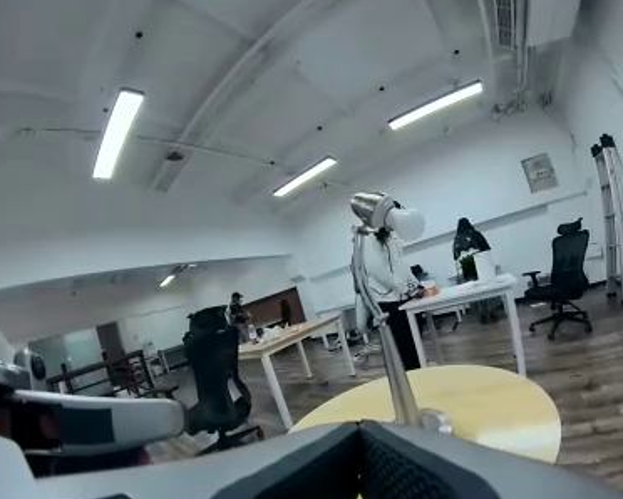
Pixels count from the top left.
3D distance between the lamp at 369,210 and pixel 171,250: 4.30 m
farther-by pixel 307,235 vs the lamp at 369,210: 5.53 m
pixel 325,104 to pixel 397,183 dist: 1.98 m
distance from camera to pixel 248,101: 2.99 m
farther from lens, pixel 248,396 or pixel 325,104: pixel 325,104
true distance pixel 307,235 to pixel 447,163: 3.34 m
